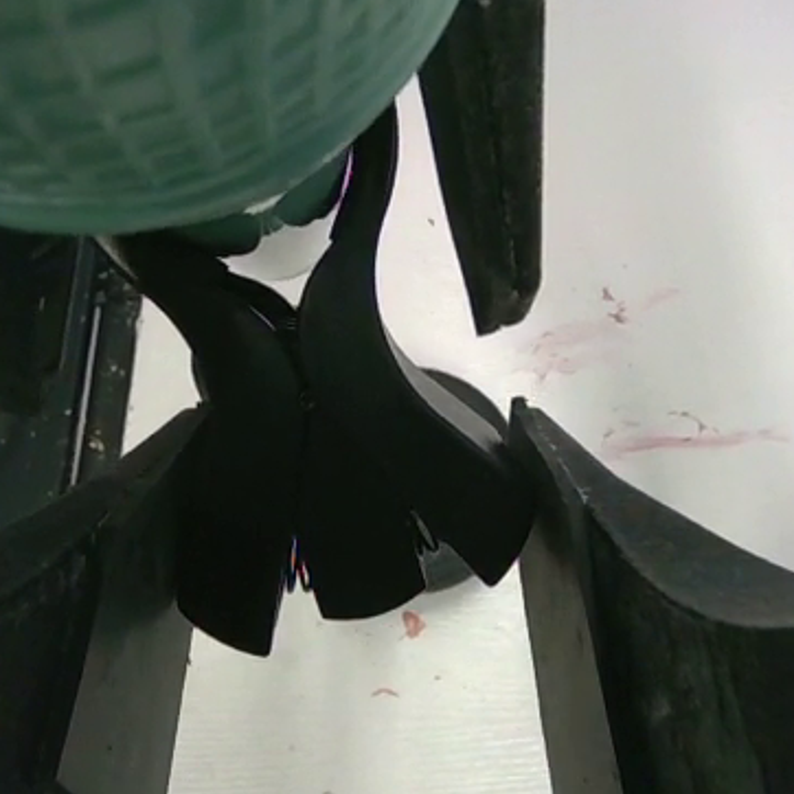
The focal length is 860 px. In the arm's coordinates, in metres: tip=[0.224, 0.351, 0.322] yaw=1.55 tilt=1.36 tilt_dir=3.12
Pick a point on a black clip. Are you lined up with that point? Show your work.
Black clip: at (332, 455)
Where the gripper would land if it went straight down: (363, 430)
Offset right in the picture ≈ -0.004 m
Offset up in the picture ≈ -0.012 m
Picture right, in the arm's axes = (cos(yaw), sin(yaw)) = (cos(1.55), sin(1.55)) = (0.021, 1.000)
Picture up, in the arm's axes = (-sin(yaw), cos(yaw)) = (-1.000, 0.021)
Move = offset right * picture right + offset up * picture up = -0.004 * (0.021, 1.000) + (-0.012) * (-1.000, 0.021) = (0.012, -0.004) m
Goal = tip + move = (0.224, 0.351) + (0.012, -0.004) = (0.236, 0.347) m
Length of the move = sqrt(0.012^2 + (-0.004)^2) = 0.013 m
Lined up (within 0.02 m)? 0.013 < 0.02, so yes
